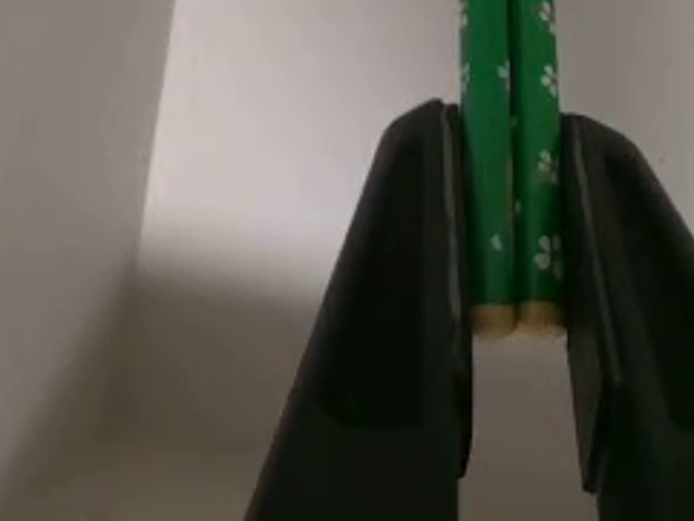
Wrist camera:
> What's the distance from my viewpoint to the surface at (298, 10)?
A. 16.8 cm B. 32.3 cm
B
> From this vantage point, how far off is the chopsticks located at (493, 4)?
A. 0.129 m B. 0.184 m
A
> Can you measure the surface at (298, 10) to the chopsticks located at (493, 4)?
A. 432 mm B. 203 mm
B
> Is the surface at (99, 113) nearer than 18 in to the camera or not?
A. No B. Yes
B
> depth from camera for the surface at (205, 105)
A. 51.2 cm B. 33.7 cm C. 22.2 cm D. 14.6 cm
B
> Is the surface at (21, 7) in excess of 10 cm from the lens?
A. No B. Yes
B
